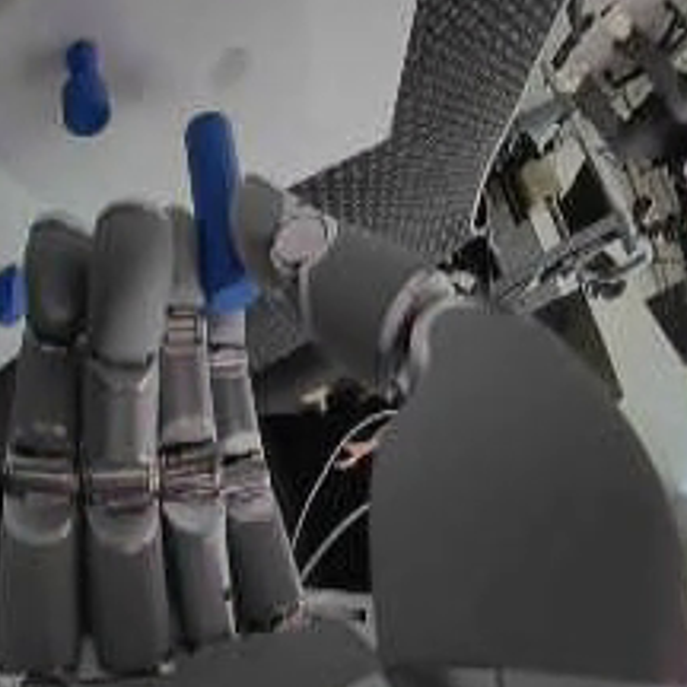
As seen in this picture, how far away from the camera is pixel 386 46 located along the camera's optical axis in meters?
0.17

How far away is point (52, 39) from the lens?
87 millimetres

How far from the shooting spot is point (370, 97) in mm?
199

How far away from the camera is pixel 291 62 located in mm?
152

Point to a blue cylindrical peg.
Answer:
(214, 208)

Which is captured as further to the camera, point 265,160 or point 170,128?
point 265,160

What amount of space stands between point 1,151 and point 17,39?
0.119ft

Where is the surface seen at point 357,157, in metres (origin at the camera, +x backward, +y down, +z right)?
(-0.251, -0.091, 0.009)

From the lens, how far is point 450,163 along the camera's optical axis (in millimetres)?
328

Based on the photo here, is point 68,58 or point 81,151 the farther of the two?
point 81,151

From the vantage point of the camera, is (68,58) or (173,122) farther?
(173,122)

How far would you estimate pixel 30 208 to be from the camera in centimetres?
13.1

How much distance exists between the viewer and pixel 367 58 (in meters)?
0.17

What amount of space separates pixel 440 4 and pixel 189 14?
0.12 meters

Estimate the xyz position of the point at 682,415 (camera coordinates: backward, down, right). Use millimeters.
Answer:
(-2667, 391, 2593)

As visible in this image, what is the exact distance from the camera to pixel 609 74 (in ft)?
7.74

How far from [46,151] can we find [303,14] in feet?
0.32

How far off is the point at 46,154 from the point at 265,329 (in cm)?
35.5
